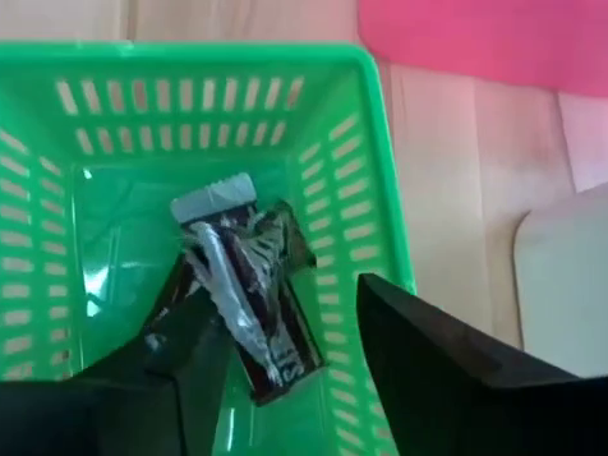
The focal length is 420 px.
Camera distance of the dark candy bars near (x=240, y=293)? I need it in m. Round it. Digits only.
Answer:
0.14
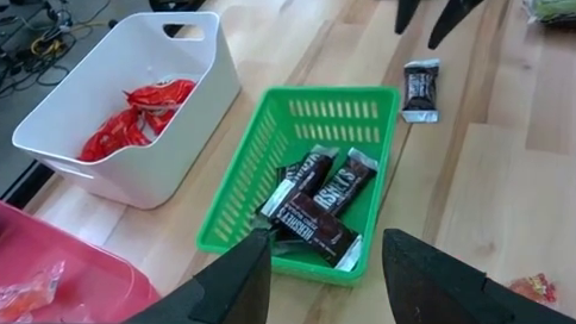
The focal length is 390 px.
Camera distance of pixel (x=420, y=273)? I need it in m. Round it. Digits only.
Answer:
0.08
